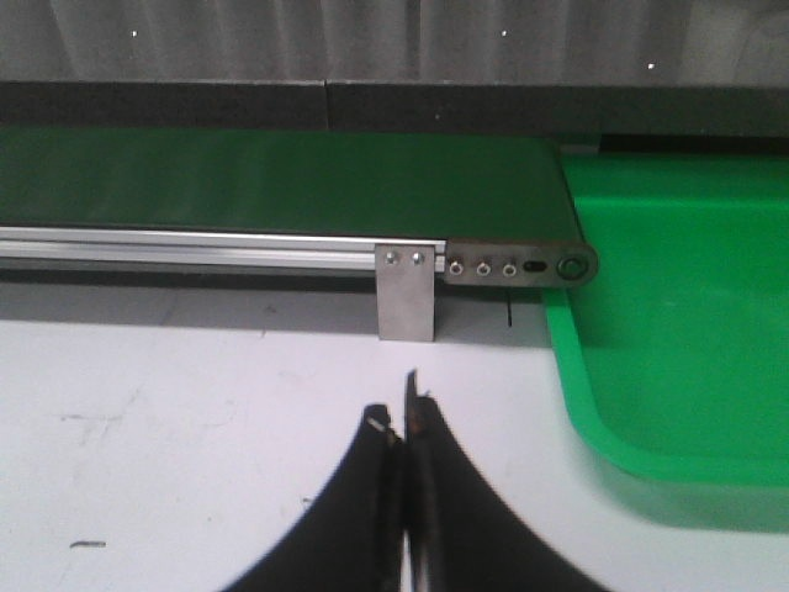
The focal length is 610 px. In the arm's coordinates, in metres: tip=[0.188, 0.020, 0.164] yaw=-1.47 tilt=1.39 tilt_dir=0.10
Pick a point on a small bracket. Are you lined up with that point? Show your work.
Small bracket: pixel (403, 265)
Going straight down, the gripper lands: below the picture
Error right in the picture ~ -0.001 m
Error up in the picture ~ 0.211 m
Picture right, in the arm's axes = (cos(yaw), sin(yaw)) = (cos(-1.47), sin(-1.47)) = (0.101, -0.995)
Picture up, in the arm's axes = (-sin(yaw), cos(yaw)) = (0.995, 0.101)
Move = error right * picture right + error up * picture up = -0.001 * (0.101, -0.995) + 0.211 * (0.995, 0.101) = (0.210, 0.022) m
Target = tip + move = (0.188, 0.020) + (0.210, 0.022) = (0.398, 0.042) m
Distance to move = sqrt(0.210**2 + 0.022**2) = 0.211 m
Lined up (within 0.02 m)? 0.211 >= 0.02, so no
